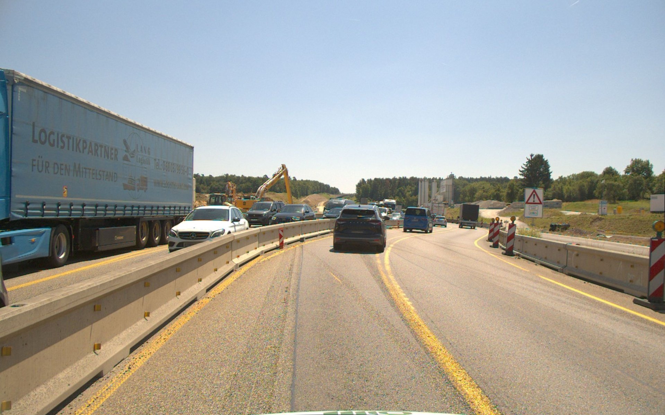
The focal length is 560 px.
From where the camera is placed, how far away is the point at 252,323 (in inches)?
283

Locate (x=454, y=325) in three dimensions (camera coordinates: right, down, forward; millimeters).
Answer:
(1534, 1521, 7328)

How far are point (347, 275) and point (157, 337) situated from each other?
6.40 meters

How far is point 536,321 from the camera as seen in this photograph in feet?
25.8

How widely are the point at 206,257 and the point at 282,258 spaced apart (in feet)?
19.8

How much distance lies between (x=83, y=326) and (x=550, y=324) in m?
5.92

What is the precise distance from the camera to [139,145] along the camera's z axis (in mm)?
18201

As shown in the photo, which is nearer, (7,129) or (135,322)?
(135,322)

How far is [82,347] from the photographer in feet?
15.2

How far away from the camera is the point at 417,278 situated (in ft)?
41.0

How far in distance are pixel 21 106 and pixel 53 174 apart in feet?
5.94

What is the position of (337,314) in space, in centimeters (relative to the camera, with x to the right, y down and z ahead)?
(-1, 148, 783)

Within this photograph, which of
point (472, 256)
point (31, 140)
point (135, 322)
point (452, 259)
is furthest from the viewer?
point (472, 256)

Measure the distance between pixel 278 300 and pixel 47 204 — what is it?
686 cm

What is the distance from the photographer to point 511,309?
345 inches

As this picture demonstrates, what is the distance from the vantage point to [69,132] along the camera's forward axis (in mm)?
13633

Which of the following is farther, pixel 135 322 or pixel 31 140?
pixel 31 140

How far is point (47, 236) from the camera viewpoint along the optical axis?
12.8 meters

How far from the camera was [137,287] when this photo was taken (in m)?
6.10

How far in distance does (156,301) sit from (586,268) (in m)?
11.4

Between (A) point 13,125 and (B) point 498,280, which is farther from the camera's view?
(B) point 498,280

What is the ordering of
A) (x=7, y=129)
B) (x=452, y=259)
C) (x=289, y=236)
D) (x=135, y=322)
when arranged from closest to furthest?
(x=135, y=322)
(x=7, y=129)
(x=452, y=259)
(x=289, y=236)

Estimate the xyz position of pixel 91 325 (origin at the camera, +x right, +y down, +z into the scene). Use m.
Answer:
(-2.14, 1.01, 4.84)
